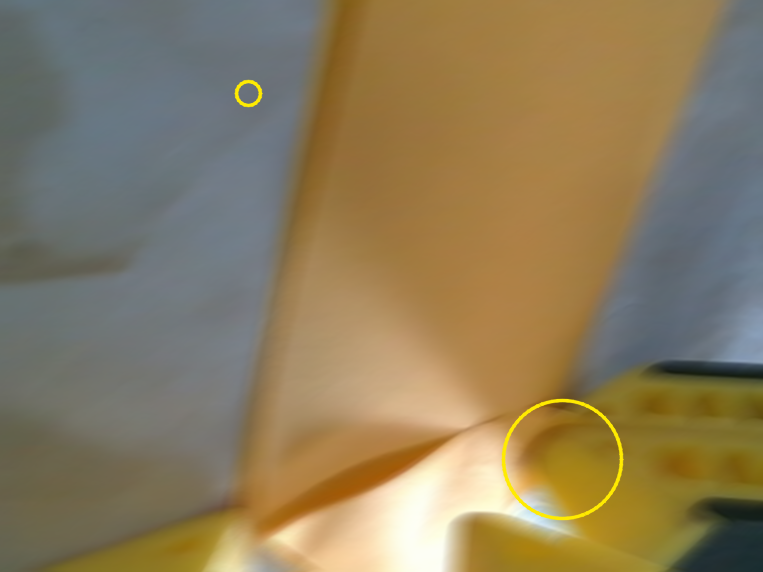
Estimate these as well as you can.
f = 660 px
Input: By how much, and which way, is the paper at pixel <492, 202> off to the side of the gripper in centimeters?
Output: Right: 2.2 cm
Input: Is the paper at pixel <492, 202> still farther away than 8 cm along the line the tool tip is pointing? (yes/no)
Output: No
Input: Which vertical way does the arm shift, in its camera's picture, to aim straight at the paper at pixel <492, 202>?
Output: Up
